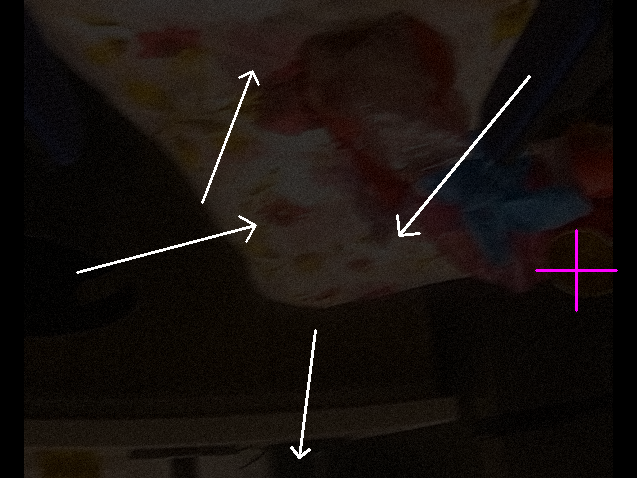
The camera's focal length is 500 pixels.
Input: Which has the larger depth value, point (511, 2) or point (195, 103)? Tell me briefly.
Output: It would be point (195, 103).
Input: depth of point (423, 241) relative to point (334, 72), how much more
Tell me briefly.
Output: Approximately 28.7 cm.
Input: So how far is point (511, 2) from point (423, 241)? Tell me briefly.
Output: Close to 31.6 cm.
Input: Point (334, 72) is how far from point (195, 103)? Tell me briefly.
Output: I get 9.1 cm.
